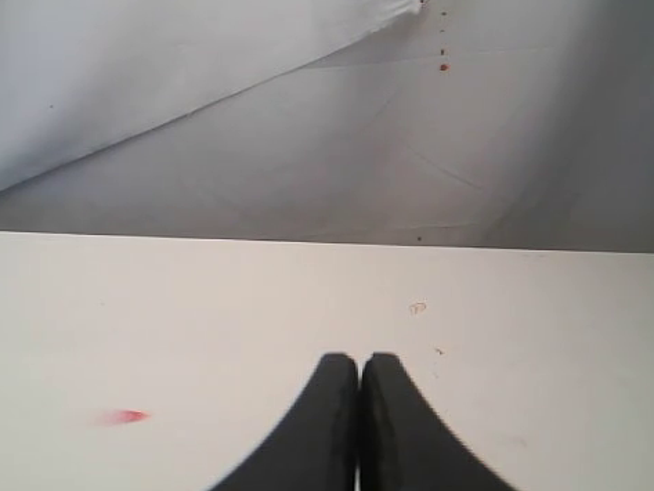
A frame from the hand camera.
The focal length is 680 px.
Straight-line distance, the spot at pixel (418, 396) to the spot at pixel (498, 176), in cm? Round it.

~92 cm

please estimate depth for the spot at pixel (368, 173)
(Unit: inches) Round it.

Its depth is about 39 in.

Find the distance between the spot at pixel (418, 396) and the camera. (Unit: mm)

That's 97 mm.

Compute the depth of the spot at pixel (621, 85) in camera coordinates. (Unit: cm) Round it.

Close to 92 cm.

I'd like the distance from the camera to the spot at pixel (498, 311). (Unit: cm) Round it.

59 cm.

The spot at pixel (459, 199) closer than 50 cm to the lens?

no

